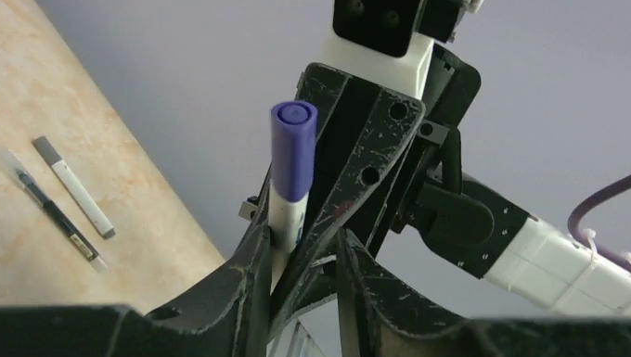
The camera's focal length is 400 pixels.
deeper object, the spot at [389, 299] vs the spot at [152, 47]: The spot at [152, 47]
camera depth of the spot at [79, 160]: 17.2 in
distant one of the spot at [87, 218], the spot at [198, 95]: The spot at [198, 95]
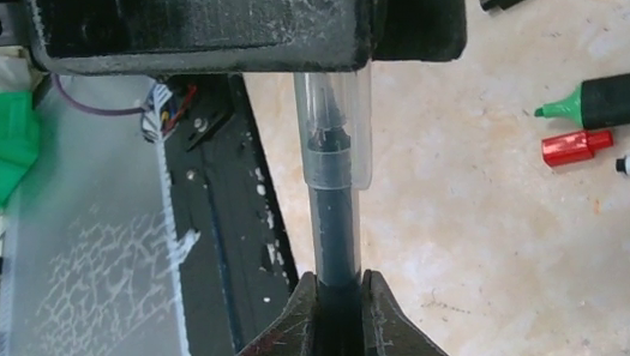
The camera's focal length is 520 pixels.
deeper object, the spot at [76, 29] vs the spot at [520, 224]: The spot at [520, 224]
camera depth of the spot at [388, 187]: 13.7 in
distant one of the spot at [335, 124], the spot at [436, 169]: The spot at [436, 169]
